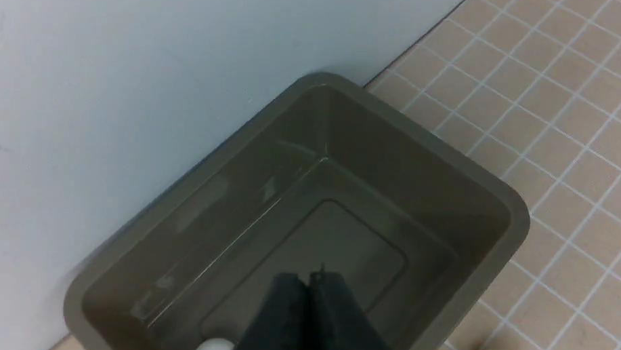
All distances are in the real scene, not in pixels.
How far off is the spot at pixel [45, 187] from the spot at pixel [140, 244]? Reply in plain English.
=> Measured in 3D, the distance from the spot at pixel [140, 244] to the spot at pixel [45, 187] is 10.0 cm.
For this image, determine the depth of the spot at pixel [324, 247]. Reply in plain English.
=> From the viewpoint of this photo, the spot at pixel [324, 247] is 55.5 cm away.
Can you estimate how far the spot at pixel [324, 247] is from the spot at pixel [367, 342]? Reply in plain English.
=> The 3D distance between the spot at pixel [367, 342] and the spot at pixel [324, 247] comes to 46.8 cm.
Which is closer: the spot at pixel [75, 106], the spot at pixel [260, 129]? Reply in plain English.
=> Weighing the spot at pixel [75, 106] against the spot at pixel [260, 129] for camera distance, the nearer is the spot at pixel [75, 106].
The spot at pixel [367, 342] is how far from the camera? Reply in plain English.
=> The spot at pixel [367, 342] is at a depth of 8.9 cm.
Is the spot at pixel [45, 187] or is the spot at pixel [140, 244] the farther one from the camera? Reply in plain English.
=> In this photo, of the spot at pixel [45, 187] and the spot at pixel [140, 244], the more distant one is the spot at pixel [140, 244].
